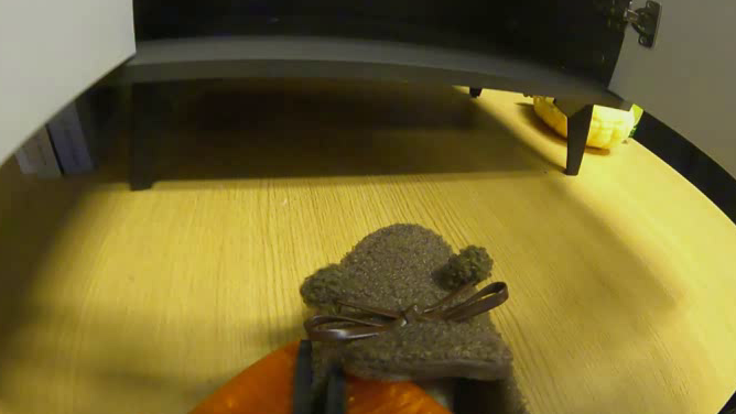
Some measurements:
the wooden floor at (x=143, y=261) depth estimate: 18.6 cm
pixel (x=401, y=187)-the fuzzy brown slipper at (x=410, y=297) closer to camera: the fuzzy brown slipper at (x=410, y=297)
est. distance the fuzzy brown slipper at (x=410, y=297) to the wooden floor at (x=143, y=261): 16.3 cm
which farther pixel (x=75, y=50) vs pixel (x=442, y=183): pixel (x=442, y=183)
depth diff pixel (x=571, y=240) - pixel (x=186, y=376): 13.3 cm
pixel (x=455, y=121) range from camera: 43.1 cm
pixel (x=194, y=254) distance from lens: 20.0 cm
